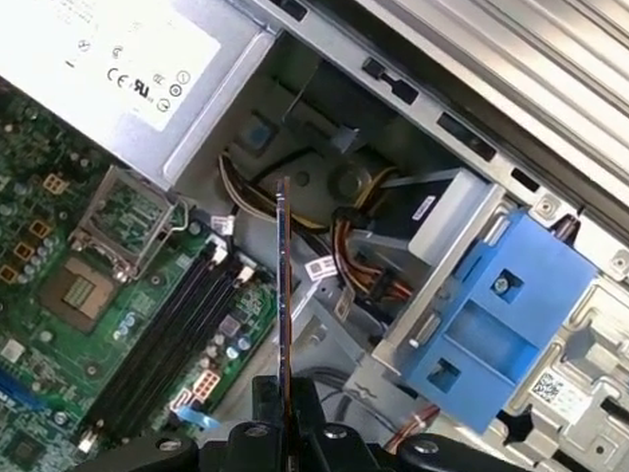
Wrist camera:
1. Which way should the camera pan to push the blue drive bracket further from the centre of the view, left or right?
Left.
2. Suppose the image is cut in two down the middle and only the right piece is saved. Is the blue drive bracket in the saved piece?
Yes.
